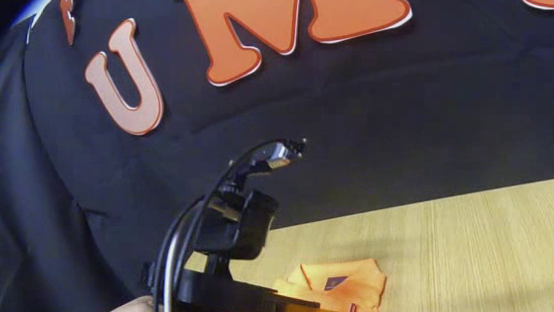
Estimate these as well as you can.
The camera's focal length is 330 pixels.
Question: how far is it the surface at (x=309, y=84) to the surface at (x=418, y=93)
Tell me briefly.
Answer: Around 176 millimeters, point to point.

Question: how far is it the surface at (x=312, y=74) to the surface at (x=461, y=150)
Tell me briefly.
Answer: Around 294 millimeters, point to point.

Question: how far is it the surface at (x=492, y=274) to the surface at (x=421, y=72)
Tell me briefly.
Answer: Around 355 millimeters, point to point.

